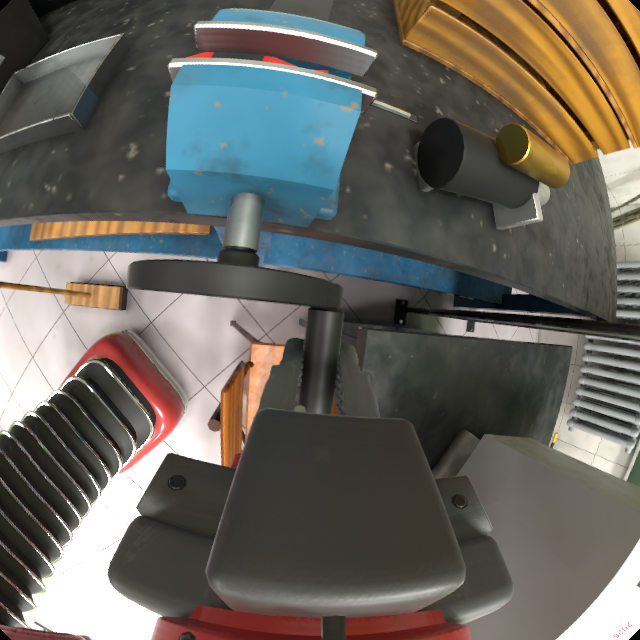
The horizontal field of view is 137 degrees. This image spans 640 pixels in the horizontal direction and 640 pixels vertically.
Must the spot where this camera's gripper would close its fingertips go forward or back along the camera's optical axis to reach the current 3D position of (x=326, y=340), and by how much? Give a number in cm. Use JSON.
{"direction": "back", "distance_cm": 3.0}

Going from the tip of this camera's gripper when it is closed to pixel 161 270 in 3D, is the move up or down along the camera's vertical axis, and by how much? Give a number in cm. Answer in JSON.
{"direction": "up", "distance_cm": 4.2}

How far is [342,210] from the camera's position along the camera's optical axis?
0.784 feet

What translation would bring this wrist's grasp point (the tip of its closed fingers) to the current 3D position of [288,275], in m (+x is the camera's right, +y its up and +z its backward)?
(-0.013, 0.039, 0.055)

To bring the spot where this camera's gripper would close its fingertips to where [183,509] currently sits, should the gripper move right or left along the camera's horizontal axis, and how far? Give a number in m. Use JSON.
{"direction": "left", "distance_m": 0.028}

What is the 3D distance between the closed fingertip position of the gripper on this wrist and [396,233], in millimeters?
160

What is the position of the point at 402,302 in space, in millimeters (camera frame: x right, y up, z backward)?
(388, 82, -1219)

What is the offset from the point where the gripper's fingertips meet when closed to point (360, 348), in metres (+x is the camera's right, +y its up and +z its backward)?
(0.058, -0.020, -0.211)

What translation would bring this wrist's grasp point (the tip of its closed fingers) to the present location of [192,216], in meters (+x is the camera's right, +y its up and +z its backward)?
(-0.114, 0.113, -0.042)

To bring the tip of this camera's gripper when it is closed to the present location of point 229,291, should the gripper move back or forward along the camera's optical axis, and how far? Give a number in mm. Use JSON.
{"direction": "back", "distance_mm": 66}

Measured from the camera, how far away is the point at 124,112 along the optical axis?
169mm

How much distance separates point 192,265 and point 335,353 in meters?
0.08

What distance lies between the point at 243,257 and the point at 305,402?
92 millimetres

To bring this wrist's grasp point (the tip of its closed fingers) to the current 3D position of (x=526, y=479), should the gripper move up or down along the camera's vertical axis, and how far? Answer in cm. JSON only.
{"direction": "down", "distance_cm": 15.4}

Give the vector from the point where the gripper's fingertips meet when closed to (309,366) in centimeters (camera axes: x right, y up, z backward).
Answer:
(-0.5, -0.4, 2.8)

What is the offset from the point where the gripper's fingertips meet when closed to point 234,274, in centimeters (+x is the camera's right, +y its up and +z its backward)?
(-3.4, 3.9, 6.6)

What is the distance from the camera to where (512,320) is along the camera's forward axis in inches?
24.28

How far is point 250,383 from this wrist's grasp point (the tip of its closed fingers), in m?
0.52

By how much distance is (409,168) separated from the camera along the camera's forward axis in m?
0.26
